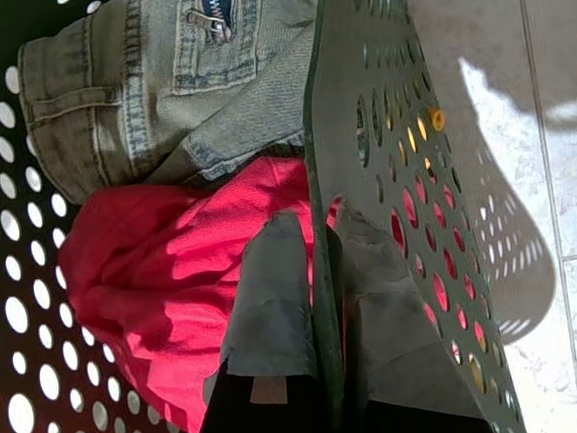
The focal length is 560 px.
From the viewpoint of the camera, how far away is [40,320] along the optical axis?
0.24 metres

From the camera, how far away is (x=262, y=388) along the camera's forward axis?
83 millimetres

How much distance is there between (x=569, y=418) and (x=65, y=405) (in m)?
0.41

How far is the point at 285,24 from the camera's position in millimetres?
302

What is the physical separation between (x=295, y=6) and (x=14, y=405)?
0.765 ft

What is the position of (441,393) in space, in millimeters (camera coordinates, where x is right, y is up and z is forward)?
(22, -26, 81)

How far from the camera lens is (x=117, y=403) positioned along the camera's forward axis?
272 mm

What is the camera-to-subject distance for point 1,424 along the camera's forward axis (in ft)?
0.69

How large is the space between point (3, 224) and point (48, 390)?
75mm

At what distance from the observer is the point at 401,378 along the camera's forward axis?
0.08m

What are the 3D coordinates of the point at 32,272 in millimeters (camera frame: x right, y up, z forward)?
(-117, -26, 251)

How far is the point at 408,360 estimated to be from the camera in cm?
8.7

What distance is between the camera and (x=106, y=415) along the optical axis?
0.26 meters
